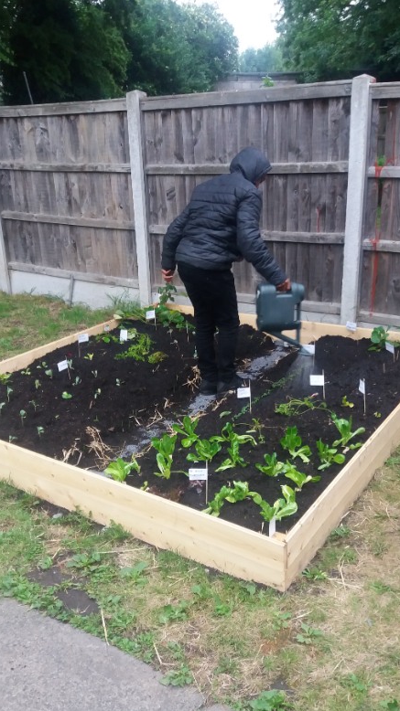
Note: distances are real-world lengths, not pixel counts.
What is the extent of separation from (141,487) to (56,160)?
16.4 ft

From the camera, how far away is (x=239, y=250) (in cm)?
433

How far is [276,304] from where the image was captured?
4284 mm

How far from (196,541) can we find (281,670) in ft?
2.48

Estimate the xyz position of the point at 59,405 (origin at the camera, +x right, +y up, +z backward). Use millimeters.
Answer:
(-990, -351, -4267)

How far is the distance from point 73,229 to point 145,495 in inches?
192

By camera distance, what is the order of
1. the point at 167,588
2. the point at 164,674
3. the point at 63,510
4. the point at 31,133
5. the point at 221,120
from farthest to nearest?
the point at 31,133 → the point at 221,120 → the point at 63,510 → the point at 167,588 → the point at 164,674

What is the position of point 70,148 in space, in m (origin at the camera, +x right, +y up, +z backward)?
(-1.44, 2.32, -6.89)

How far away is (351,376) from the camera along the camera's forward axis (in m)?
4.38

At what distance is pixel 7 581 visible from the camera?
2.87m

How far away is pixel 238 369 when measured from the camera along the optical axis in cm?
512

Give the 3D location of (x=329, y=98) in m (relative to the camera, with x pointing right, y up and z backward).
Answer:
(1.05, 2.08, -4.95)

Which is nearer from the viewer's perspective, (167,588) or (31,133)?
(167,588)

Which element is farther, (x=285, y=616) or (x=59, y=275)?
(x=59, y=275)

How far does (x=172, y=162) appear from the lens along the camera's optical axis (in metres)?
6.05

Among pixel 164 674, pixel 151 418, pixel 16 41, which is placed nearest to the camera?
pixel 164 674

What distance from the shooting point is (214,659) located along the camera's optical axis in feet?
7.78

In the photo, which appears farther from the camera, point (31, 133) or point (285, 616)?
point (31, 133)

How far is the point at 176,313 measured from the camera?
5809mm

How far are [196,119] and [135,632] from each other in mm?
4668

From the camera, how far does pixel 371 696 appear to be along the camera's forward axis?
214cm

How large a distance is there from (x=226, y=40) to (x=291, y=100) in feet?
140

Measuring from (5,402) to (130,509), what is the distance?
1.62 metres
